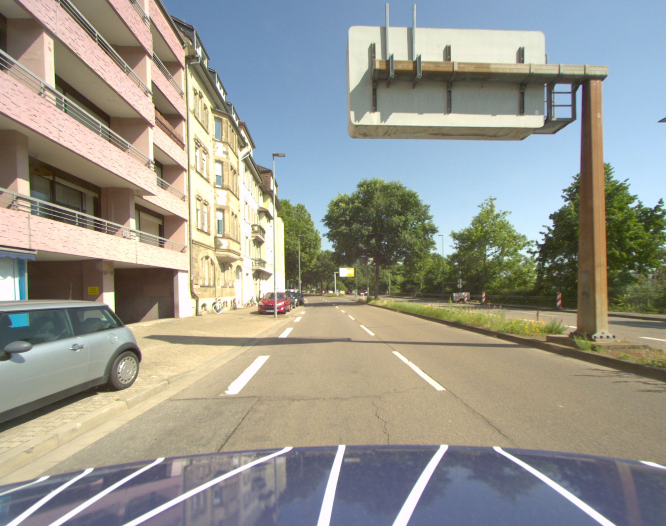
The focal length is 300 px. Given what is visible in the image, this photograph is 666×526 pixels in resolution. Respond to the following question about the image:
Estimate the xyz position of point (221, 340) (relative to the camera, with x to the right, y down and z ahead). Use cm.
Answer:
(-394, 277, 1061)

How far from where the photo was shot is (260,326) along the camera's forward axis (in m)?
14.8

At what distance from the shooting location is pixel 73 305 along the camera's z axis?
1219 cm

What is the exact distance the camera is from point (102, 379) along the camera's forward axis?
14.1 feet

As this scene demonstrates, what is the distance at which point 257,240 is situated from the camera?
34.8 meters

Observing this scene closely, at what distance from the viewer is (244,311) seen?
77.9ft

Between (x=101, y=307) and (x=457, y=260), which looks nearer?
(x=101, y=307)

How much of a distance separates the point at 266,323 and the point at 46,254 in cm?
938

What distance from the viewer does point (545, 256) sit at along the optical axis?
2719 centimetres

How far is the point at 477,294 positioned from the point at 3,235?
3994 cm

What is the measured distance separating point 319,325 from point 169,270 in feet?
28.8

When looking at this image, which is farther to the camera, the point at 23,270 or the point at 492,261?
the point at 492,261

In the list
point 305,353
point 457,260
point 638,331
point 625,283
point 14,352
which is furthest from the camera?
point 457,260

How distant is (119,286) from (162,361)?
11.7 meters

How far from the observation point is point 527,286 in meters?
31.9

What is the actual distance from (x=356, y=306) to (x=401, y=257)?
24.4ft

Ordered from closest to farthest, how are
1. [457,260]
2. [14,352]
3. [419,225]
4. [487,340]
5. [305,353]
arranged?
[14,352], [305,353], [487,340], [419,225], [457,260]

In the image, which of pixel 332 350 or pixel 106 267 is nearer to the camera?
pixel 332 350

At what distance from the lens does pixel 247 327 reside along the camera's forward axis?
1440cm

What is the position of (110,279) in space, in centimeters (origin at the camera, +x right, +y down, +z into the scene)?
(-896, 71, 1246)

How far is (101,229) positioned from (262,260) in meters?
23.7

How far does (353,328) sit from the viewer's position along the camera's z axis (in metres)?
12.7

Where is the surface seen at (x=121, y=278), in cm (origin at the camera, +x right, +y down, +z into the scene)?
(-1131, 89, 1658)
